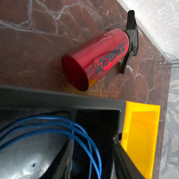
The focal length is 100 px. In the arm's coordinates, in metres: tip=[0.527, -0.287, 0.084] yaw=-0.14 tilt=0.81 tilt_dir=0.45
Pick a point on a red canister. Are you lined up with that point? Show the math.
Red canister: pixel (97, 59)
Where the gripper would land, going straight down: (90, 146)
Error right in the picture: about 0.024 m
Error up in the picture: about 0.082 m
Picture right, in the arm's axes = (cos(yaw), sin(yaw)) = (cos(-0.14), sin(-0.14)) = (0.990, -0.140)
Picture up, in the arm's axes = (-sin(yaw), cos(yaw)) = (0.140, 0.990)
Move = error right * picture right + error up * picture up = 0.024 * (0.990, -0.140) + 0.082 * (0.140, 0.990) = (0.035, 0.078) m
Target = tip + move = (0.527, -0.287) + (0.035, 0.078) = (0.562, -0.209) m
Distance to move = sqrt(0.035^2 + 0.078^2) = 0.085 m
Lined up (within 0.02 m)? 0.085 >= 0.02, so no
